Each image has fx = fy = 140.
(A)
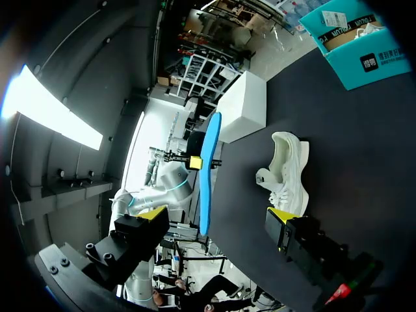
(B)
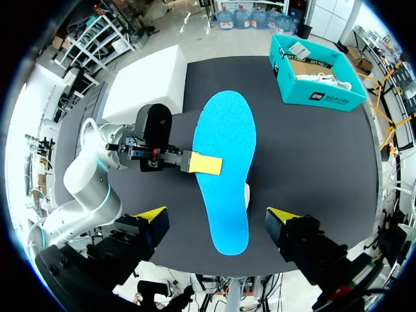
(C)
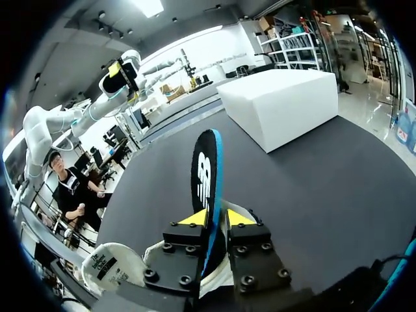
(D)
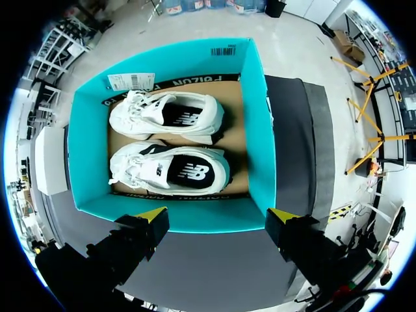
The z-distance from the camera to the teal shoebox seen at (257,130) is 0.21 m.
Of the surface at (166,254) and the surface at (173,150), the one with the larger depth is the surface at (166,254).
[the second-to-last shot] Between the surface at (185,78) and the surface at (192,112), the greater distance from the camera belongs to the surface at (185,78).
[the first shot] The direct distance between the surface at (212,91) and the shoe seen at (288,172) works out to 5.01 m.
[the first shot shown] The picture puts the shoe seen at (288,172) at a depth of 0.32 m.
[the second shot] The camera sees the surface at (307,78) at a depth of 0.39 m.
